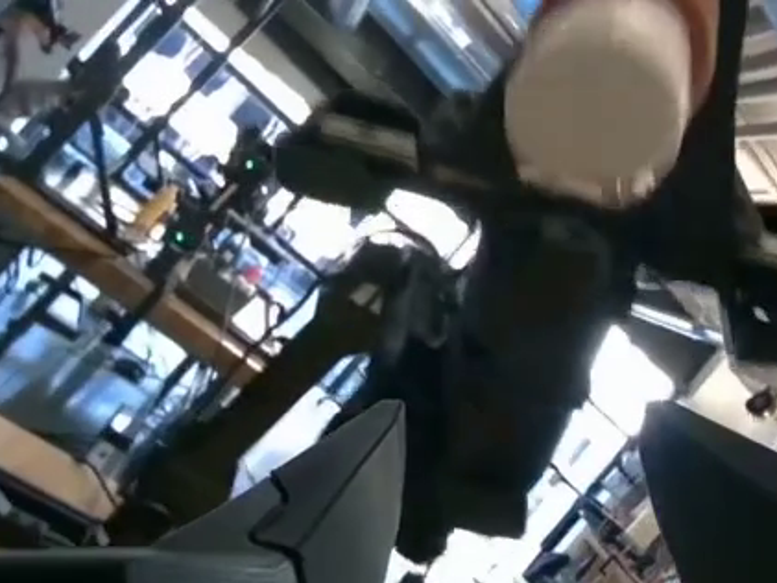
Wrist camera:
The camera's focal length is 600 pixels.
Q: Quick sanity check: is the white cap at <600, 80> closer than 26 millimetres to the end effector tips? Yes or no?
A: no
